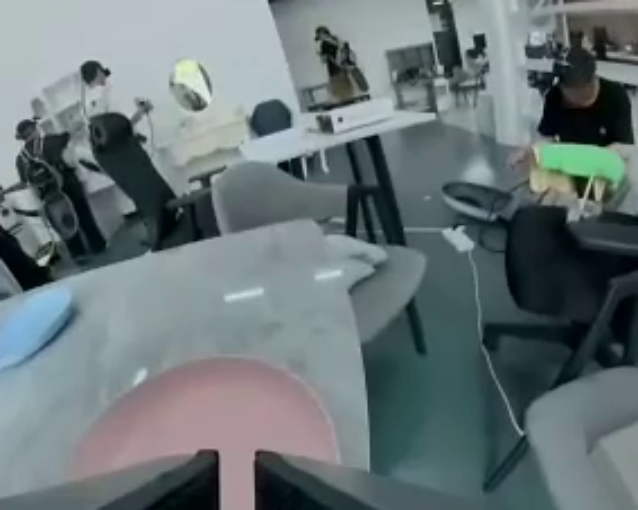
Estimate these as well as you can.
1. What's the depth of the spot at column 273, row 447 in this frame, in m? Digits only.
0.27
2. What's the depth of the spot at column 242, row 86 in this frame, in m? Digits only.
3.47
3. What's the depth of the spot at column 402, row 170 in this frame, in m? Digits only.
3.16
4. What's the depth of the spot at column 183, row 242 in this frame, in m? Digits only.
1.57
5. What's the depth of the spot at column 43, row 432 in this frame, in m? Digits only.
0.30
